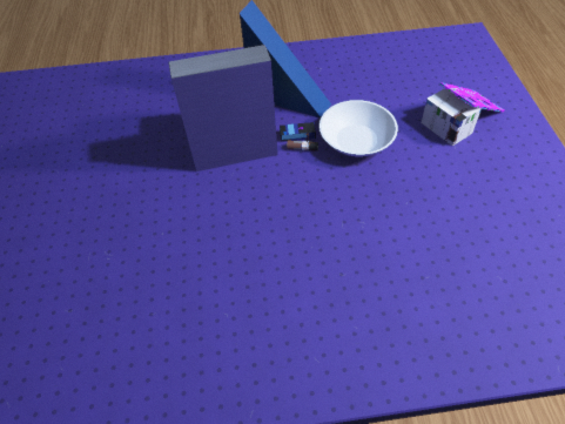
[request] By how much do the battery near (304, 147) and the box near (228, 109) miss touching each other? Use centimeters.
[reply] 1.7
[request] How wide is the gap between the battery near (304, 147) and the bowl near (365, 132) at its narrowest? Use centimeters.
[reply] 1.3
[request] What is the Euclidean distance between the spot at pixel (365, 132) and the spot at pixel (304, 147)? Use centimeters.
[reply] 10.9
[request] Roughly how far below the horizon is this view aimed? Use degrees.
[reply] 53
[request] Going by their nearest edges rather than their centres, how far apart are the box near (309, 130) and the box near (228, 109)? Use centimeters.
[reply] 1.2
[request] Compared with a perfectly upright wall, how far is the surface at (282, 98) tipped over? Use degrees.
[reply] 0
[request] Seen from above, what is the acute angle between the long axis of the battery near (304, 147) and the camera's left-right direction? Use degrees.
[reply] 7
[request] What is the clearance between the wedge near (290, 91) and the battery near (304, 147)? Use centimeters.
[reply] 6.6
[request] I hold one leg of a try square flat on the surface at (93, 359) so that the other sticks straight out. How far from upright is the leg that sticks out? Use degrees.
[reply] 0
